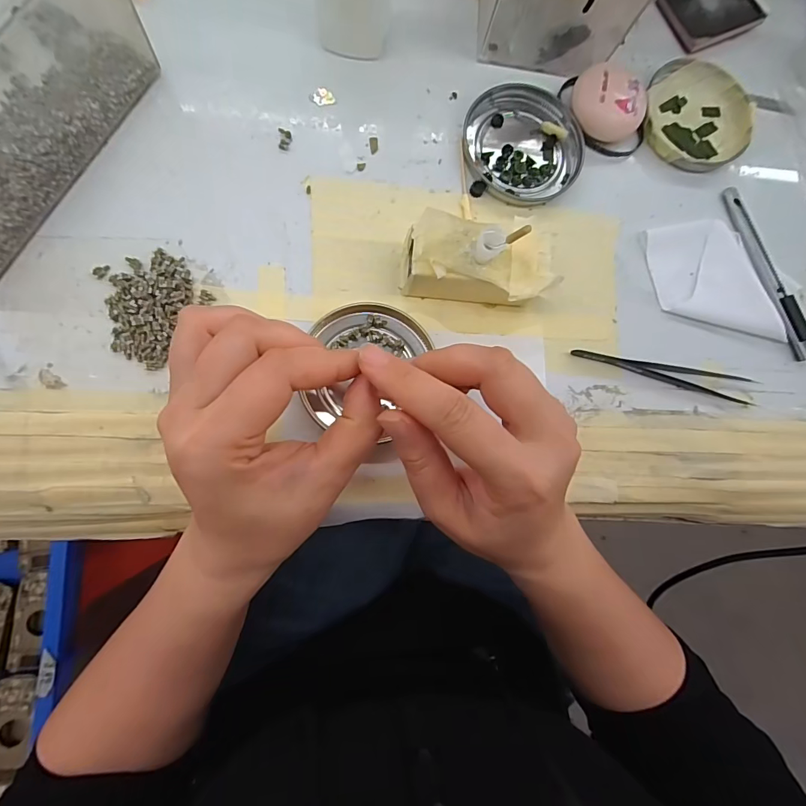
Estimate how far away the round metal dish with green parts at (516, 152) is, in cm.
27.7
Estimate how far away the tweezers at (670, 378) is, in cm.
27.1
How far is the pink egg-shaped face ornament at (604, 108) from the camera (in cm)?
27.8
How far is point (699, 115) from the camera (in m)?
0.290
